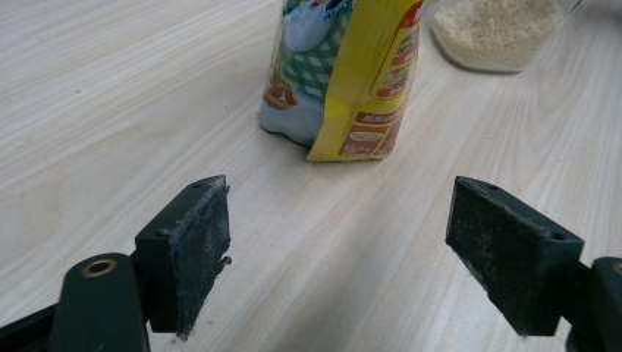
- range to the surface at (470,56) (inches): 9.2
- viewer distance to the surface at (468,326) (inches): 5.2
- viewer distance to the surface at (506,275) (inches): 2.9
